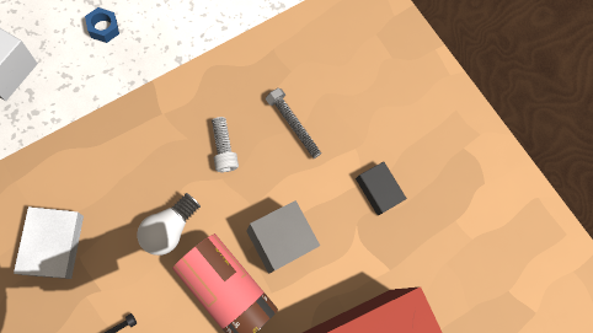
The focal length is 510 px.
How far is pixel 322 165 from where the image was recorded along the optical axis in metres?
0.36

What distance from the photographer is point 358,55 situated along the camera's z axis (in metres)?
0.39

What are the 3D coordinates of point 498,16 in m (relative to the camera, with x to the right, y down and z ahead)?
(0.284, -0.211, 0.710)

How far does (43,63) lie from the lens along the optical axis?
344mm

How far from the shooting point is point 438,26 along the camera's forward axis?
838 mm

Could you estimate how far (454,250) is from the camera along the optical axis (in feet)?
1.17

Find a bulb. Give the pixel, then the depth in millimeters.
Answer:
(166,226), 305 millimeters

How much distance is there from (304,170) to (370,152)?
0.05 metres

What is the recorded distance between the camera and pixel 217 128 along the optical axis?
34.1 cm

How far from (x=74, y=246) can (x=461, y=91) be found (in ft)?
0.97

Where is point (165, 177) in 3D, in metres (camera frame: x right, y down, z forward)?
(-0.087, 0.007, 0.337)

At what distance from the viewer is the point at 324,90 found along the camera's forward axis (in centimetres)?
37.4

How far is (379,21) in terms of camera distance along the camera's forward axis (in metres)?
0.40

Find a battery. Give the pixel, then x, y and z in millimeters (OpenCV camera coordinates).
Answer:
(225, 289), at (-41, 71, 293)

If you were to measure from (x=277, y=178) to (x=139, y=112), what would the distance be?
10.4 centimetres

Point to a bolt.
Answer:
(128, 322)
